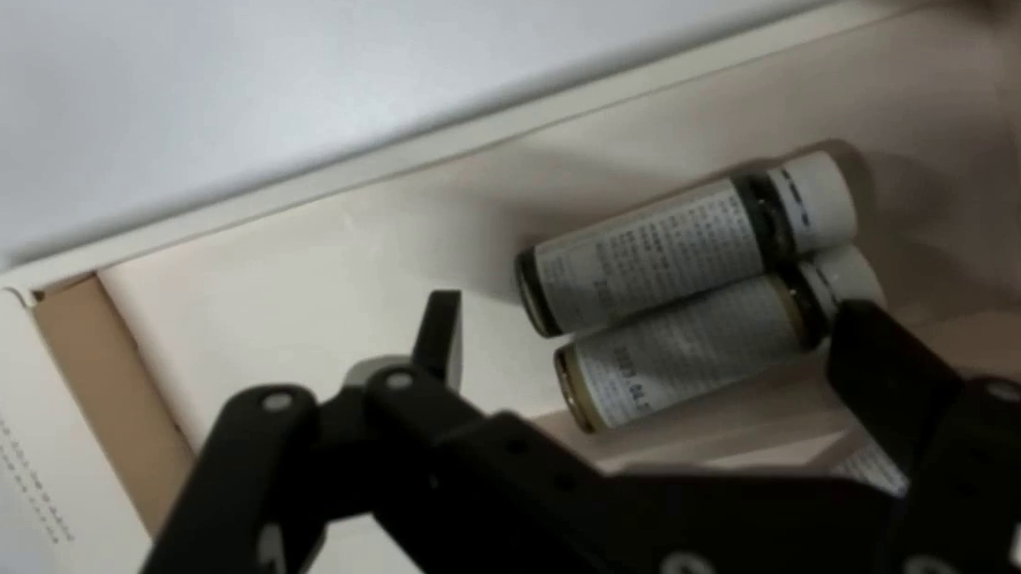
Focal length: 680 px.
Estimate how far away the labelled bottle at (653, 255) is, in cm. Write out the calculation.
True size ~ 7.9 cm
Opposite edges: (522, 299), (849, 190)
Apparent size = sqrt((849 - 522)**2 + (299 - 190)**2) = 345 px
Depth = focal length * true size / apparent size = 680 * 7.9 / 345 = 15.6 cm
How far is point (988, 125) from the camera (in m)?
0.16
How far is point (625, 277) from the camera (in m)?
0.16
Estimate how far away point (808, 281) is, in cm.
16.3
